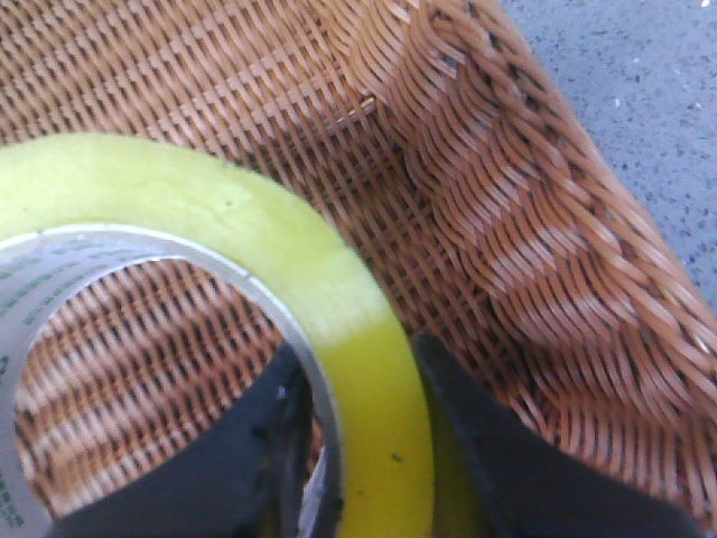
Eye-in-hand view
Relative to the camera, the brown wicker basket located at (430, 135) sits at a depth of 19.0 centimeters.
